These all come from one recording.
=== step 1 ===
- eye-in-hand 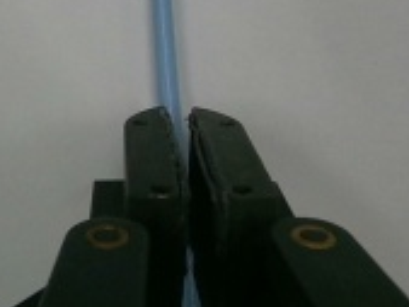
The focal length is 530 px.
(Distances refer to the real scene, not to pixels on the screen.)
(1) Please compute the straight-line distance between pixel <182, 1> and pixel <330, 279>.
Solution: 0.077 m
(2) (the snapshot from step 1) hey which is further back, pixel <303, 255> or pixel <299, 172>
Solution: Pixel <299, 172>
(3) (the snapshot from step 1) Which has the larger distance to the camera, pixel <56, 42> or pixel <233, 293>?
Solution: Pixel <56, 42>
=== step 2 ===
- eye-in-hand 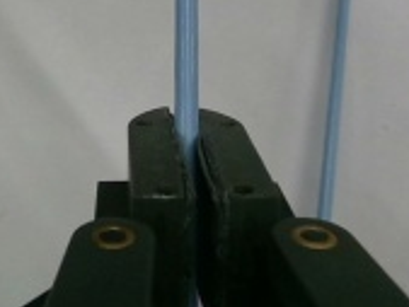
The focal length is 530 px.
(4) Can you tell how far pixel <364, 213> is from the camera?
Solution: 0.178 m
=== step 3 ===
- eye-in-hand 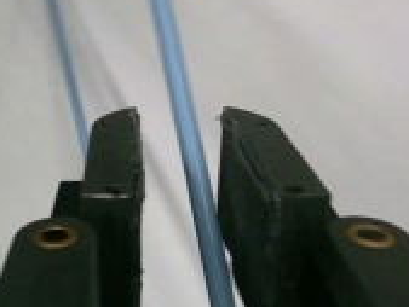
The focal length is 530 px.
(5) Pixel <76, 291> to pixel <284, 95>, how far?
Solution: 0.200 m
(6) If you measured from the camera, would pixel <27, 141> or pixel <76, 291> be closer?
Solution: Pixel <76, 291>
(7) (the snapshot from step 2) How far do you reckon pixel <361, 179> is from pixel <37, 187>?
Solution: 0.106 m
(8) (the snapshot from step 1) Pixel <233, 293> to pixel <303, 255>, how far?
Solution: 0.015 m
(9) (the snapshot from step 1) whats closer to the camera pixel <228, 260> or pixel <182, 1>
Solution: Pixel <228, 260>
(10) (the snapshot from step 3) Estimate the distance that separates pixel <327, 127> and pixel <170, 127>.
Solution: 0.070 m
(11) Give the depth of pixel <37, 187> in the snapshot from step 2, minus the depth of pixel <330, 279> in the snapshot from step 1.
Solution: 0.102 m
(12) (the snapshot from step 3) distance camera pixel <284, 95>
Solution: 0.249 m
